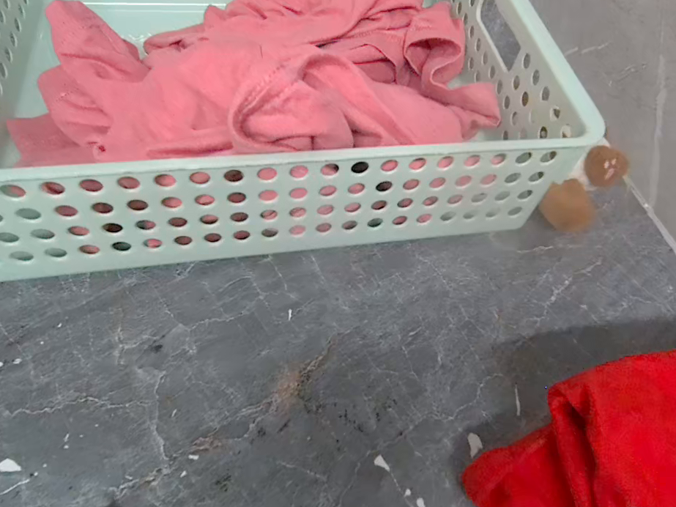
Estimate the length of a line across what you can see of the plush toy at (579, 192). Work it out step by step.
True size ~ 6.2 cm
Edge pixels: (555, 227), (611, 148)
Size in pixels = sqrt((611 - 555)**2 + (227 - 148)**2) = 97 px
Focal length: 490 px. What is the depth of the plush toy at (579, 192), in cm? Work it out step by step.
Distance from the camera = focal length * true size / size in pixels = 490 * 6.2 / 97 = 31.3 cm
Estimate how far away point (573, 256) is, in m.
0.316
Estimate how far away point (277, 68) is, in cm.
19.3
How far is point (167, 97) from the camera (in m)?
0.235
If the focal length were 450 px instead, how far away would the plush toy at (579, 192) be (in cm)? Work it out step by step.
Distance from the camera = focal length * true size / size in pixels = 450 * 6.2 / 97 = 28.8 cm
